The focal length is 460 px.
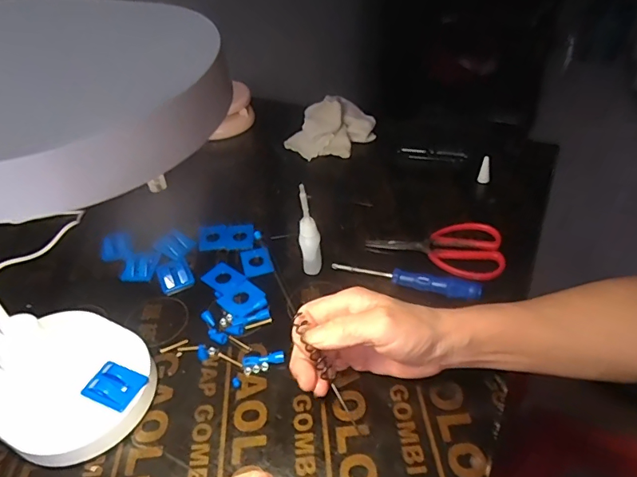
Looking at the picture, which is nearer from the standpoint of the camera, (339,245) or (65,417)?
(65,417)

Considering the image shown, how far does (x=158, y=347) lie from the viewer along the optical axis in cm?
43.8

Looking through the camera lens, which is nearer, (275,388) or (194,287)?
(275,388)

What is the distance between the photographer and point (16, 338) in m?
0.401

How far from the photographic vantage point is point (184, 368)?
0.421 m

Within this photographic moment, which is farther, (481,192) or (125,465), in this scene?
(481,192)

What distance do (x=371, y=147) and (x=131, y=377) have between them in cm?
46.5

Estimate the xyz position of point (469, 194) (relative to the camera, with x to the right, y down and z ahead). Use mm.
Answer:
(196, -57, 595)

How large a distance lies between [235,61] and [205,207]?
4.623ft

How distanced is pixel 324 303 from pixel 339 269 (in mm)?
126

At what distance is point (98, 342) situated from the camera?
412 mm

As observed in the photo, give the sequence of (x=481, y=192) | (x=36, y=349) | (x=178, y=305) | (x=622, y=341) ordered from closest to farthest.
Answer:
1. (x=622, y=341)
2. (x=36, y=349)
3. (x=178, y=305)
4. (x=481, y=192)

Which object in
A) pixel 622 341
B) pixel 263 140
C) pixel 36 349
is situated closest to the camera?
pixel 622 341

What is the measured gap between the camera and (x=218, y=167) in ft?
2.219

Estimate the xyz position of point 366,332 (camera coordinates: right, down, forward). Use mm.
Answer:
(35, 68, 334)

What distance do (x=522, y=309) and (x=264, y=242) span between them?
0.970 ft

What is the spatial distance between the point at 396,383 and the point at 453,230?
205mm

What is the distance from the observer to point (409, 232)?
547 mm

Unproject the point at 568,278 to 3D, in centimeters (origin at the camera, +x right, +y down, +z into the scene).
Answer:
(101.2, 16.3, 185.8)

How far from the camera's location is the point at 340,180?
62.0 centimetres

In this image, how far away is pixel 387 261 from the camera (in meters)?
0.502

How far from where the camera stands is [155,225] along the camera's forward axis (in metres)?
0.571

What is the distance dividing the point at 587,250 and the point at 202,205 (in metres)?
1.849
